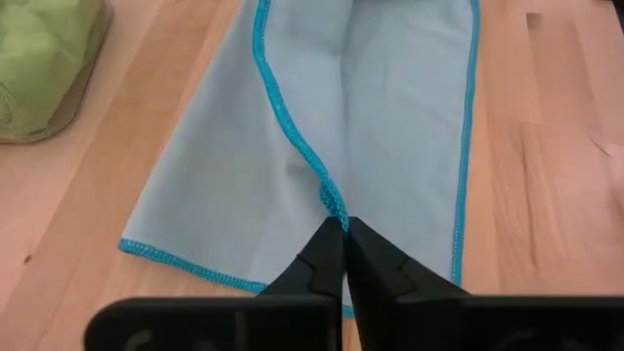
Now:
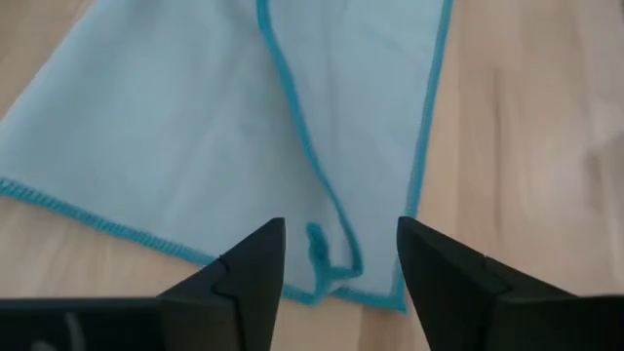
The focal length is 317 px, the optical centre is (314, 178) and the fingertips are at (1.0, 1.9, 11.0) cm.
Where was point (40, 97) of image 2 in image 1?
[161, 178]
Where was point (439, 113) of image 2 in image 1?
[473, 165]
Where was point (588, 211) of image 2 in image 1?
[615, 248]
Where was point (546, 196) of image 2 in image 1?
[575, 236]
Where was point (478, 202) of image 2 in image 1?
[515, 243]
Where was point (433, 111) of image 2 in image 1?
[468, 163]
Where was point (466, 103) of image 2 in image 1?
[496, 155]
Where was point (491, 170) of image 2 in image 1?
[524, 213]
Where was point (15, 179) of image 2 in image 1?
[151, 245]
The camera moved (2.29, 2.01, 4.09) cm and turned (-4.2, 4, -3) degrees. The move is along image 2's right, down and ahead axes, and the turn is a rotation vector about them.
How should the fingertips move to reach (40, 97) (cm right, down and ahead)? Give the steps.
In image 1: (161, 178)
Lens distortion: small
Without the rotation = (161, 178) rotated by (4.2, -4, 3) degrees = (133, 145)
Disparity in x = 133 - 40 = 93 px
Pixels from centre = 133 - 314 = -181 px
Depth = (focal length * move right - pixels from centre * move ahead) / disparity = (317 * 2.29 - (-181) * 4.09) / 93 = (725.93 - (-740.29)) / 93 = 1466.22 / 93 = 15.8 cm
Right of the camera ≈ -13.9 cm
Down from the camera ≈ -4.1 cm
From the fingertips = (right, down, depth) - fingertips = (-13.9, -4.1, 15.8) - (1.0, 1.9, 11.0) = (-14.9, -6.0, 4.8) cm
Between the fingers? no
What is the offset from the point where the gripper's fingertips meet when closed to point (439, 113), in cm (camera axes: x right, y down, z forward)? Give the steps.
In image 1: (473, 165)
Lens distortion: small
Without the rotation = (473, 165) rotated by (4.2, -4, 3) degrees = (448, 150)
Disparity in y = 150 - 113 = 37 px
Pixels from centre = 150 - 178 = -28 px
Depth = (focal length * move down - pixels from centre * move ahead) / disparity = (317 * 2.01 - (-28) * 4.09) / 37 = (637.17 - (-114.52)) / 37 = 751.69 / 37 = 20.3 cm
Right of the camera = (x - centre x) * depth / focal length = (439 - 314) * 20.3 / 317 = 8.0 cm
Down from the camera = (y - centre y) * depth / focal length = (113 - 178) * 20.3 / 317 = -4.2 cm
From the fingertips = (right, down, depth) - fingertips = (8.0, -4.2, 20.3) - (1.0, 1.9, 11.0) = (7.0, -6.1, 9.3) cm
Between the fingers? no
